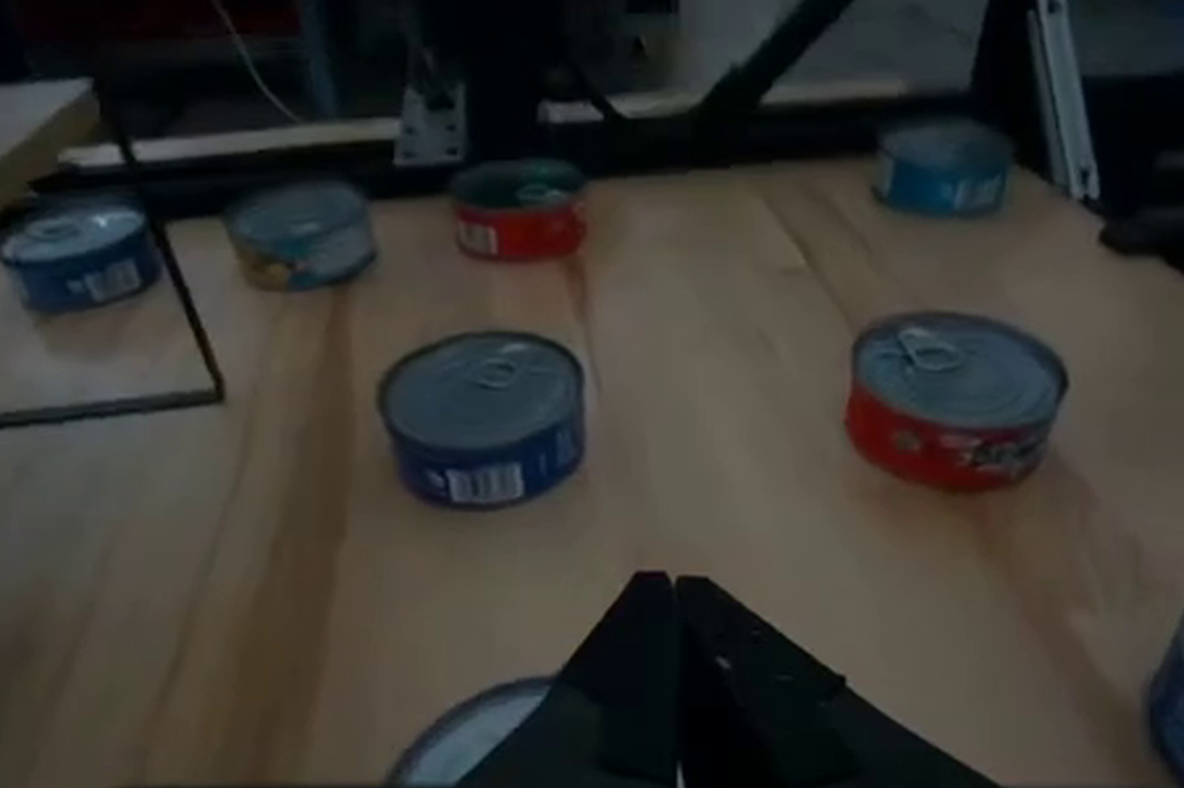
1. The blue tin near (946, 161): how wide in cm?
It measures about 7.7 cm.
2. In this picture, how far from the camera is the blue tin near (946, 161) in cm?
Maybe 52.2 cm.
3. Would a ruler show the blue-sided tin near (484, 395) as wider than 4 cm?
yep
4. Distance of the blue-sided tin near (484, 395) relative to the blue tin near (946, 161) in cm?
They're about 35.1 cm apart.
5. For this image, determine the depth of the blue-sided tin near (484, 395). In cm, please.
Roughly 34.8 cm from the viewpoint.
